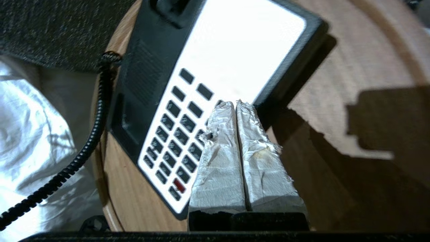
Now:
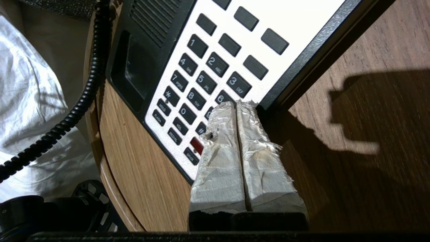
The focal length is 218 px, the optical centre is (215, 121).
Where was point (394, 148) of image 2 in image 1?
[333, 180]
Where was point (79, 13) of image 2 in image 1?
[87, 68]
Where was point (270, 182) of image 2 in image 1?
on the gripper
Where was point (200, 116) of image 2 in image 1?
[178, 161]
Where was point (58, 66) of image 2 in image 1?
[68, 113]
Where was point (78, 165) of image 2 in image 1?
[85, 201]
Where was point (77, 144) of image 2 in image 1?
[84, 181]
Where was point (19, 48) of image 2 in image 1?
[37, 103]
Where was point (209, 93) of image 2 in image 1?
[184, 143]
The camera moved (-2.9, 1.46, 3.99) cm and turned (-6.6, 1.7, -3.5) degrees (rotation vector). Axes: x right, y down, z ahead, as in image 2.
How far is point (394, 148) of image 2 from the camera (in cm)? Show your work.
In image 1: (333, 180)
Lens distortion: small
Without the rotation = (333, 180) rotated by (6.6, -1.7, 3.5) degrees = (319, 160)
Parallax in x = 319 - 394 = -75 px
Pixels from centre = 319 - 215 = 104 px
Depth = (focal length × move right - pixels from centre × move ahead) / parallax = (218 × (-2.9) - 104 × 3.99) / (-75) = (-632.2 - 414.96) / (-75) = -1047.16 / (-75) = 14.0 cm
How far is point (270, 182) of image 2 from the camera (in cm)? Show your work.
In image 1: it moves with the camera, so can't triangulate
Estimated depth ≈ 7.6 cm
